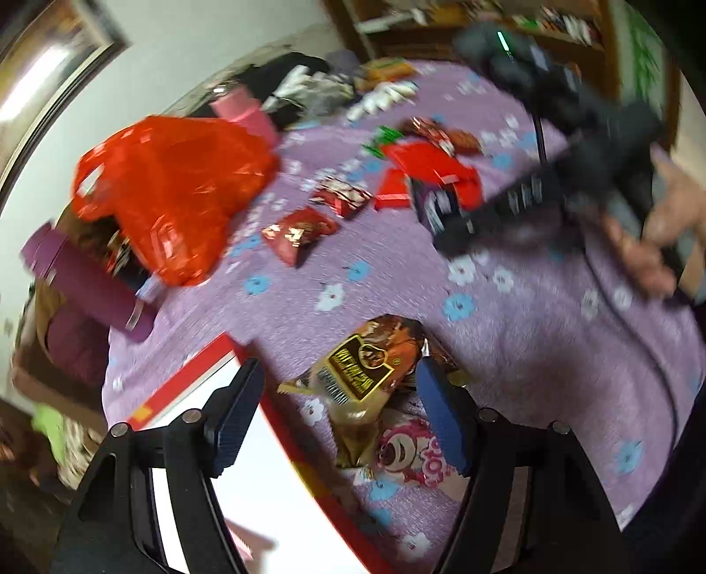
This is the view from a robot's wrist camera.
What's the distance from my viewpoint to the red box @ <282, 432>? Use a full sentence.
From where the picture was taken, the red box @ <282, 432> is about 15.5 centimetres away.
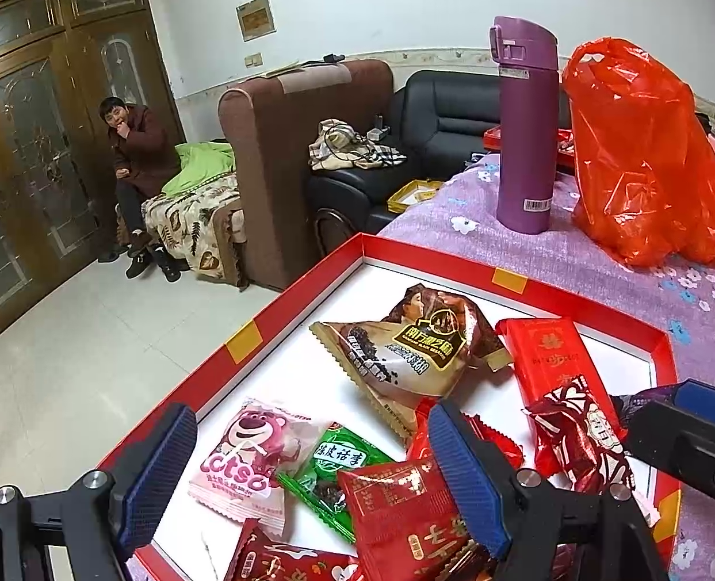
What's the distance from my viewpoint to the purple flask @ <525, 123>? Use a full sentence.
From where the picture was taken, the purple flask @ <525, 123> is about 28.3 centimetres away.
